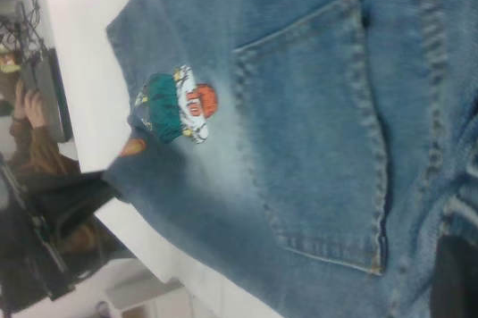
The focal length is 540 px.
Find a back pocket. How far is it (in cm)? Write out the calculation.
Position in the image: (314, 145)
Opposite edges: (293, 24), (335, 261)
Apparent size = sqrt((335 - 293)^2 + (261 - 24)^2) = 241 px
True size ≈ 12.0 cm
Depth = focal length * true size / apparent size = 540 * 12.0 / 241 = 26.9 cm
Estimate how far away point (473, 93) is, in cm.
17.1
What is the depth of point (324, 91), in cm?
25.4
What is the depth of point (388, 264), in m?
0.235
